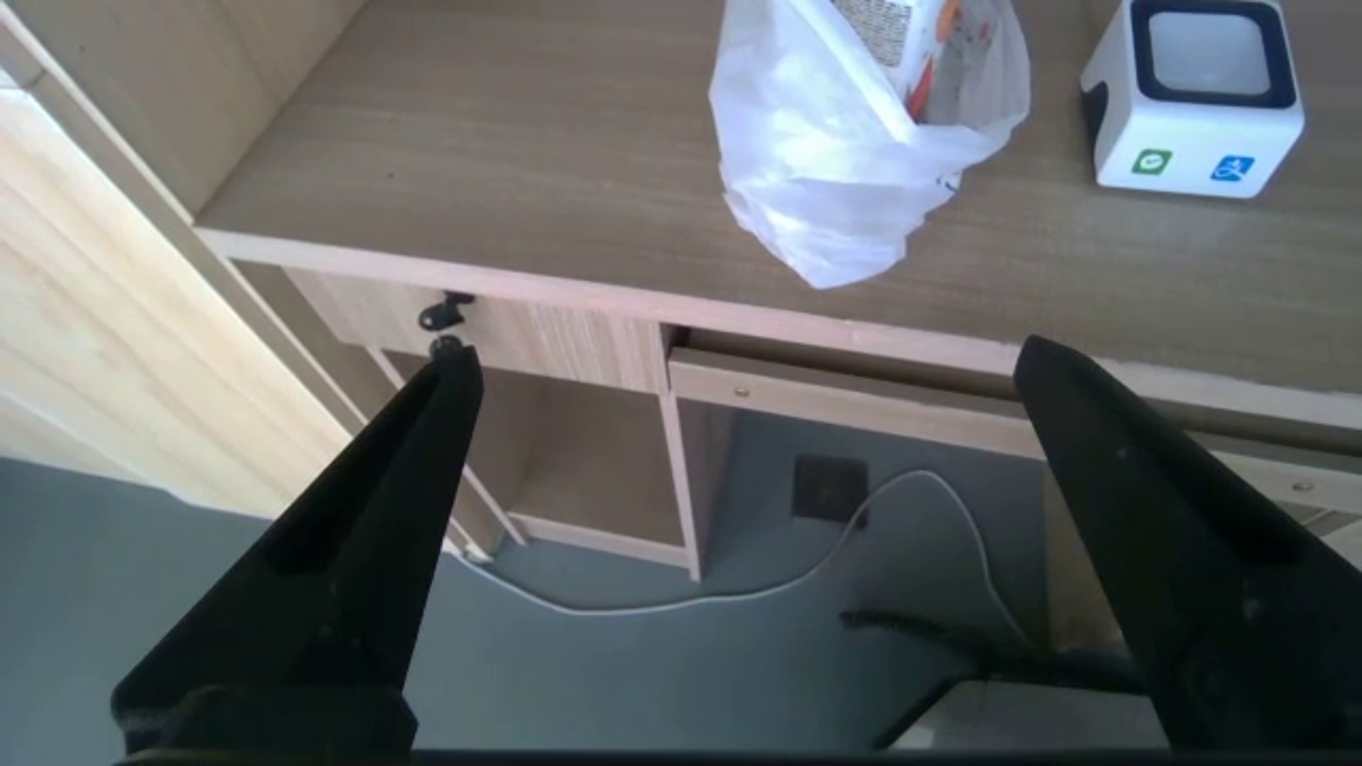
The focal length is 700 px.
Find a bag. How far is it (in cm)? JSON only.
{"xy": [854, 128], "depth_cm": 31.7}
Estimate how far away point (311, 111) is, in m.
0.50
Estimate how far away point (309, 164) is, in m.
0.48
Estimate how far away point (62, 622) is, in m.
1.10
